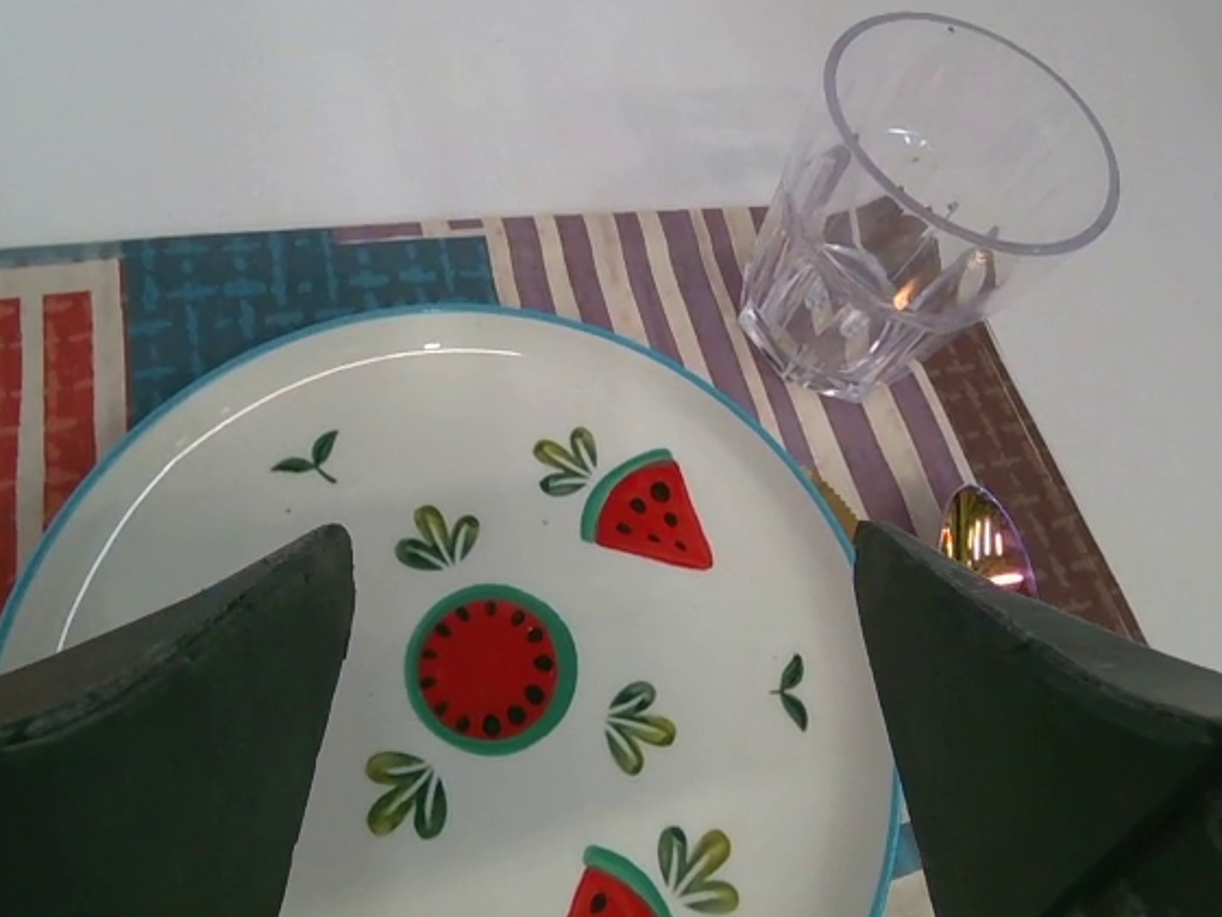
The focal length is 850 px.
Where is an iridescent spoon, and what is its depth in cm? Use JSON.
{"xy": [983, 539], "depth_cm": 24.4}
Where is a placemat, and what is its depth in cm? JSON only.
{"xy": [44, 347], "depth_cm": 22.7}
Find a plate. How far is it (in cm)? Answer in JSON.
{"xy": [604, 746], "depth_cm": 20.7}
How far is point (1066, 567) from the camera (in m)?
0.271
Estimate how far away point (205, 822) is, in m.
0.095
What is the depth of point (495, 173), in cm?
29.3
